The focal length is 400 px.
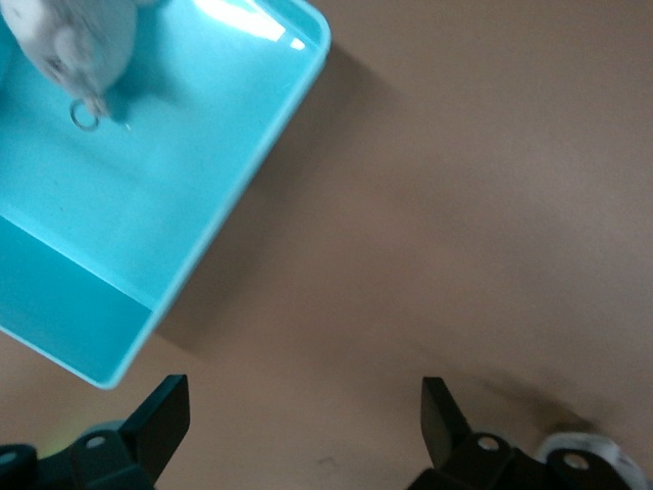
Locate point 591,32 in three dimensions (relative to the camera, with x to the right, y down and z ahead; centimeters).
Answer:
(19.3, -16.1, 29.0)

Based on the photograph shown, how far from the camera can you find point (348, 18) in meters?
0.30

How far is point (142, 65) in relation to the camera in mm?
323

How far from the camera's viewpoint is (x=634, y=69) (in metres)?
0.30

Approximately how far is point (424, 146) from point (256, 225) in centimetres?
16.4

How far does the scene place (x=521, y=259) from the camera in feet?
1.17

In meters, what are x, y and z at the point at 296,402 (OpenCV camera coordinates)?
(-0.037, 0.170, 0.438)

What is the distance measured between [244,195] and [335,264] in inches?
4.13

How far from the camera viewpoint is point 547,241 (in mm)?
350

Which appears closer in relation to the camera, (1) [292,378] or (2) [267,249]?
(2) [267,249]

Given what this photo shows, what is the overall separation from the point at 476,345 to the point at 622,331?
0.14m

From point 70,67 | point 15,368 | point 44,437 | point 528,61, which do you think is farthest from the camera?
point 44,437

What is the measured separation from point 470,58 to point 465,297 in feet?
0.68

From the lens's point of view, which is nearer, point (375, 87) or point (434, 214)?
point (375, 87)

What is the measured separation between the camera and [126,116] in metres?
0.34

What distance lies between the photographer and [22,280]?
34.8 cm

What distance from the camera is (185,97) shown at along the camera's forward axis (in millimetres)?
329

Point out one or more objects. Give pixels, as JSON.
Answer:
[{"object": "metal ring", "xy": [72, 114]}]
